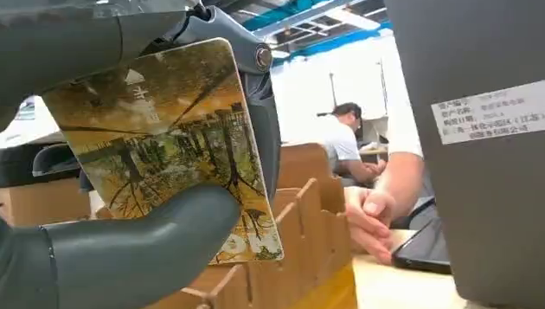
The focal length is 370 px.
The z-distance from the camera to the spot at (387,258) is 46 cm.
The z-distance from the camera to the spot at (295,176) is 30 cm.
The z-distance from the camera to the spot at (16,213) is 96 cm.
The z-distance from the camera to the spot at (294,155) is 30 cm.
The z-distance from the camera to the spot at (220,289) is 18 cm.
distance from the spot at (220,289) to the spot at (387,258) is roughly 33 cm
